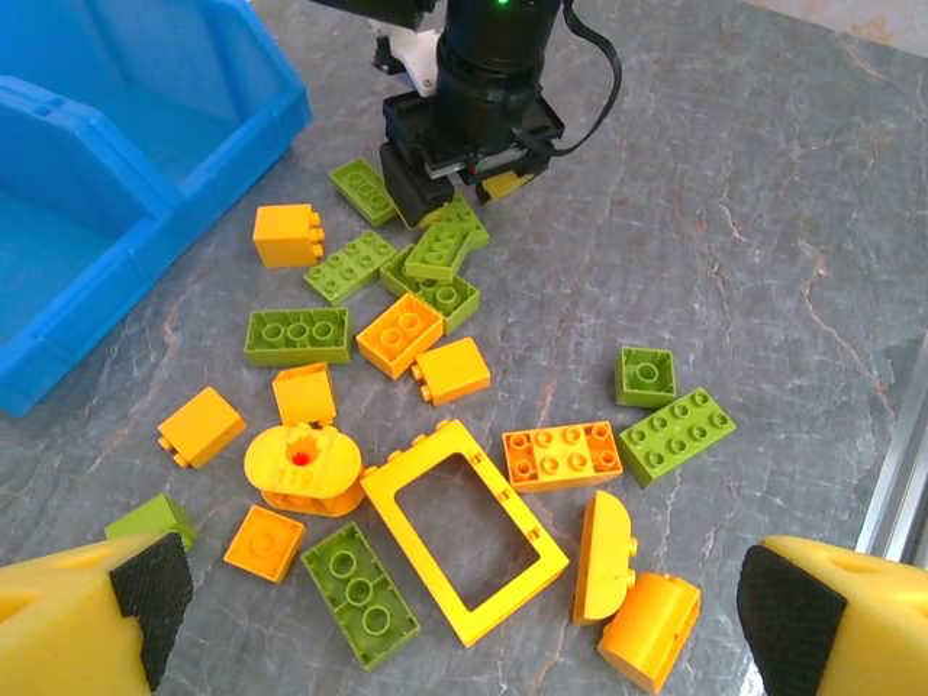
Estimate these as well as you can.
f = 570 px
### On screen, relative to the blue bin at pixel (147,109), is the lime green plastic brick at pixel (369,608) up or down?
down

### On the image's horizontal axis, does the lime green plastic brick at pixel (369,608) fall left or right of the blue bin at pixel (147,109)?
right

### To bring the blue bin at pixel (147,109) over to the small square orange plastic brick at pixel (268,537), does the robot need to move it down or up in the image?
down

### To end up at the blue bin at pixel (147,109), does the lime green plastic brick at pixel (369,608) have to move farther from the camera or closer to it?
farther

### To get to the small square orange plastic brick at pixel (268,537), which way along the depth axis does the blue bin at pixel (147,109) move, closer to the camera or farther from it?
closer

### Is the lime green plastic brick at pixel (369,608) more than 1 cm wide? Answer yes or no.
yes

